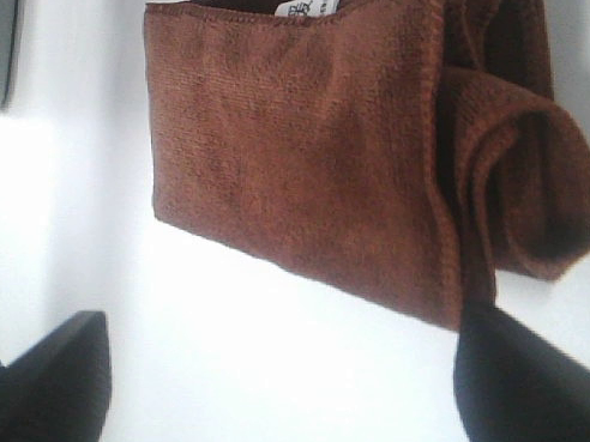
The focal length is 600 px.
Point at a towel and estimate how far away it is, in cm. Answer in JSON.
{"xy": [350, 133], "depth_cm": 17.2}
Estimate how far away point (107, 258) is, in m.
0.401
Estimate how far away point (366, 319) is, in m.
0.249
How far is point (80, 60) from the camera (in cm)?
39.4
